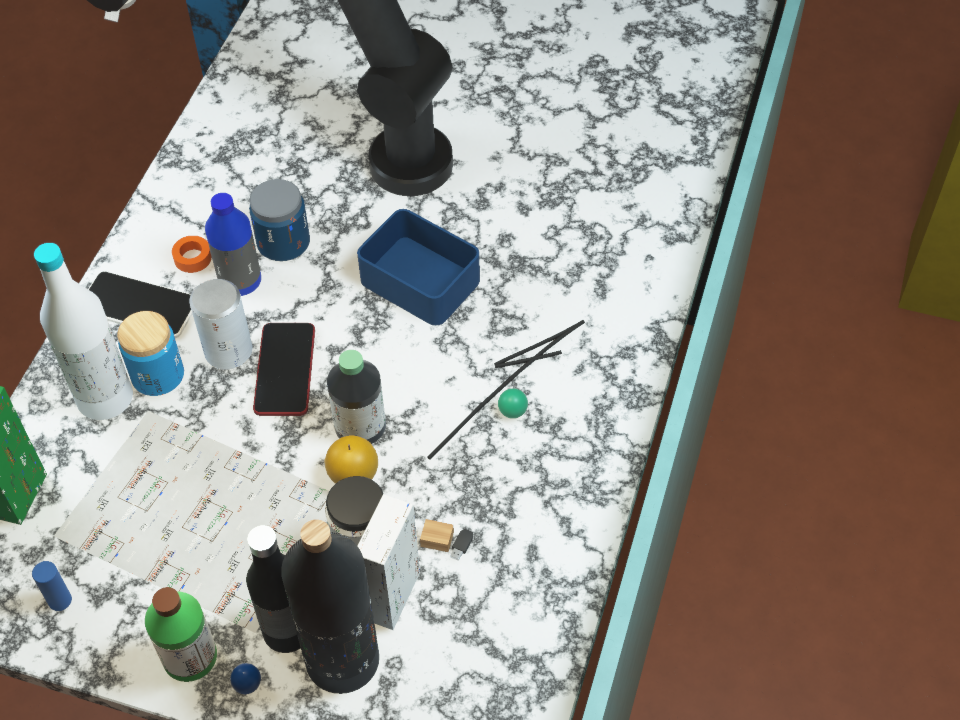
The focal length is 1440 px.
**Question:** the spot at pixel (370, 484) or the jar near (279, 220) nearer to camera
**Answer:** spot at pixel (370, 484)

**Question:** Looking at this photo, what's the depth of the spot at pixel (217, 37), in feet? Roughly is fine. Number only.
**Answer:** 10

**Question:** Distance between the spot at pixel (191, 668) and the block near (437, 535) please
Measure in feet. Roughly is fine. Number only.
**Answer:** 1

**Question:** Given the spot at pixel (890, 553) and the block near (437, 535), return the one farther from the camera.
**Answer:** spot at pixel (890, 553)

